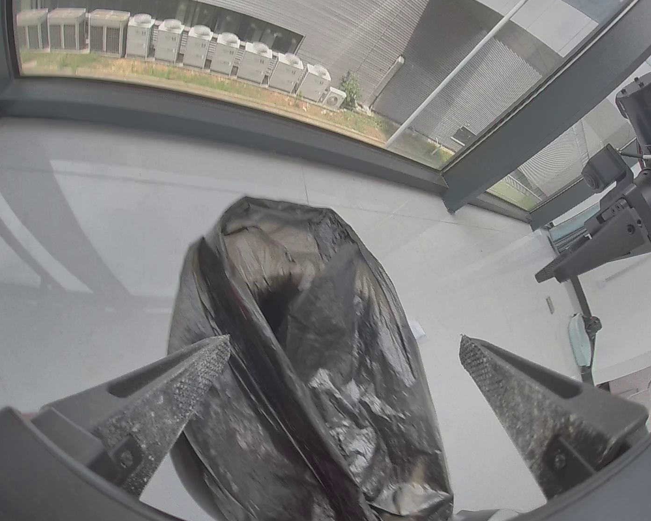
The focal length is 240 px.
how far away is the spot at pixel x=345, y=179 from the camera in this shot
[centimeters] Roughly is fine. approx. 67 centimeters
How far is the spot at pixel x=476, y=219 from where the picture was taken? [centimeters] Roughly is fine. approx. 105 centimeters
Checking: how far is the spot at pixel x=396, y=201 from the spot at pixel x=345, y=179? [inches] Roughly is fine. approx. 8 inches
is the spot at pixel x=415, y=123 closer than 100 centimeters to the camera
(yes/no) yes
